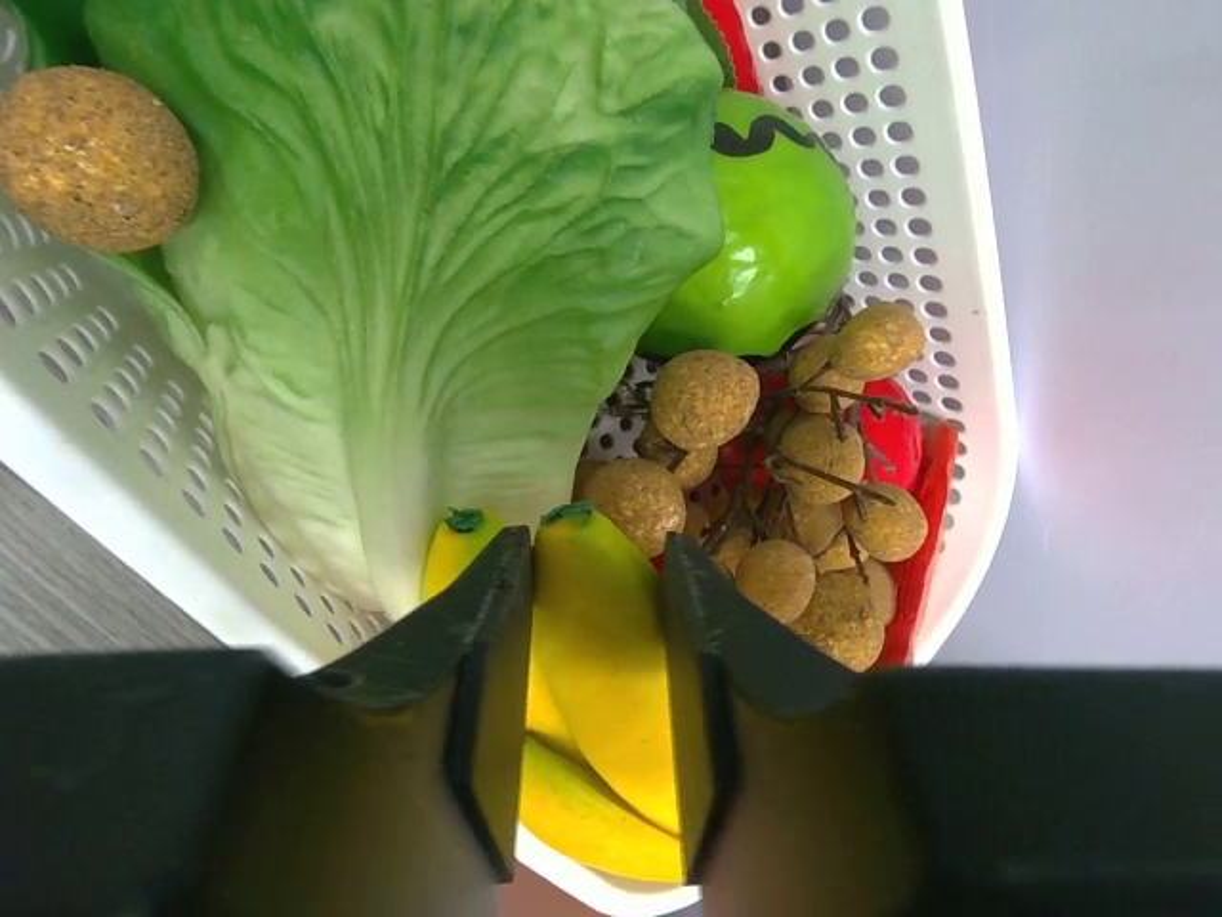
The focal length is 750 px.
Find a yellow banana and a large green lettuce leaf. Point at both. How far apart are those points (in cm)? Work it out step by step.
Yellow banana: pixel (600, 644), depth ~ 13.1 cm
Large green lettuce leaf: pixel (461, 199), depth ~ 13.0 cm
Difference across the image ~ 8.2 cm
Depth difference = 13.1 - 13.0 = 0.1 cm
Distance = sqrt(difference across the image**2 + depth difference**2) = sqrt(8.2**2 + 0.1**2) = 8.2 cm
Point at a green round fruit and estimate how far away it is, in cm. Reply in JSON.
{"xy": [778, 272], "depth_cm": 19.4}
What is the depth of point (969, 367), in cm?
28.0
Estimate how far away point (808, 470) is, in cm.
20.3
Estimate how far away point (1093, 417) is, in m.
0.27
